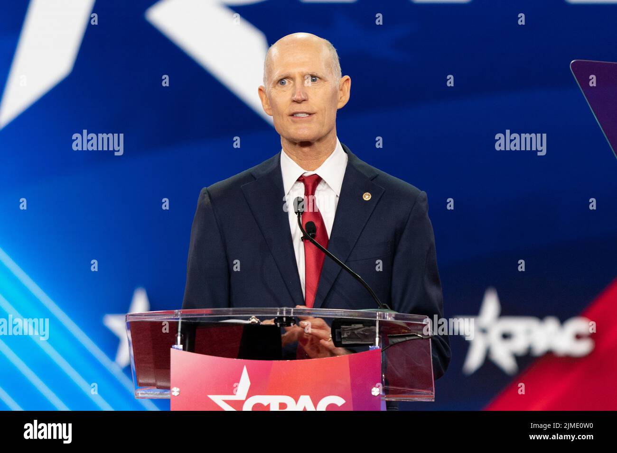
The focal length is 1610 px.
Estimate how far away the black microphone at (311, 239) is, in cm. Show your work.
Opposite edges: (295, 198), (381, 309)
Physical span across the line of sight ≈ 39.9 cm
Span in pixels = sqrt((381 - 295)^2 + (309 - 198)^2) = 140 px
Distance = focal length * physical span / span in pixels = 1610 * 39.9 / 140 = 458.9 cm
